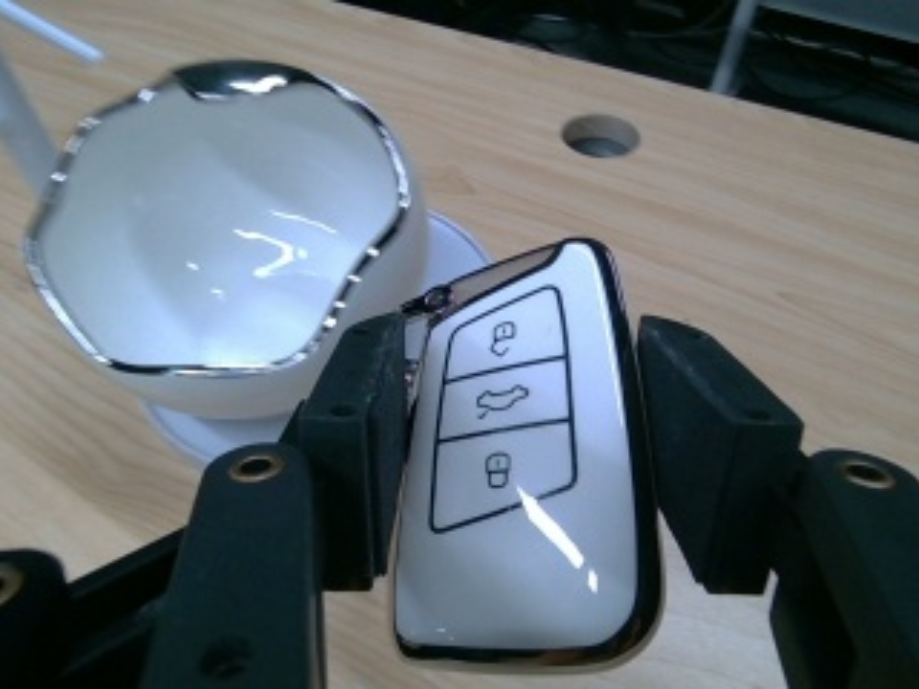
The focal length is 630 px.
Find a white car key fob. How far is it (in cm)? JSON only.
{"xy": [526, 549], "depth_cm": 8.5}
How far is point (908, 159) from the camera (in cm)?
37.5
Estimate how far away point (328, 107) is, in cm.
22.8
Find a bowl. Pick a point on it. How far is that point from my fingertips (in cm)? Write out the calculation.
Where the fingertips would meet: pixel (519, 380), depth: about 11.2 cm
Bowl: pixel (228, 236), depth: about 27.4 cm
Forward = object depth - fingertip depth = 27.4 - 11.2 = 16.2 cm
Right of the fingertips: about -11.5 cm
Down from the fingertips: about -5.4 cm
Straight-line distance = sqrt(forward^2 + right^2 + down^2) = sqrt(16.2^2 + (-11.5)^2 + (-5.4)^2) = 20.6 cm
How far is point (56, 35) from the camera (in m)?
0.24
